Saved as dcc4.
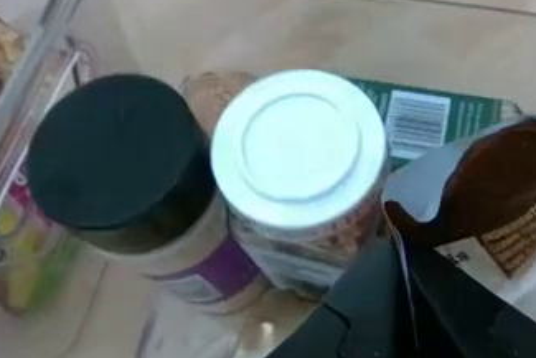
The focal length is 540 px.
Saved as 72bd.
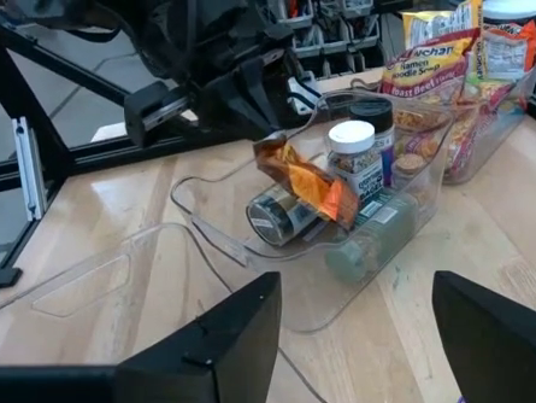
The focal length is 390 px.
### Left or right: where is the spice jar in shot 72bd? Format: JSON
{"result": "right"}

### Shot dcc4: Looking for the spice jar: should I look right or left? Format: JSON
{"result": "left"}

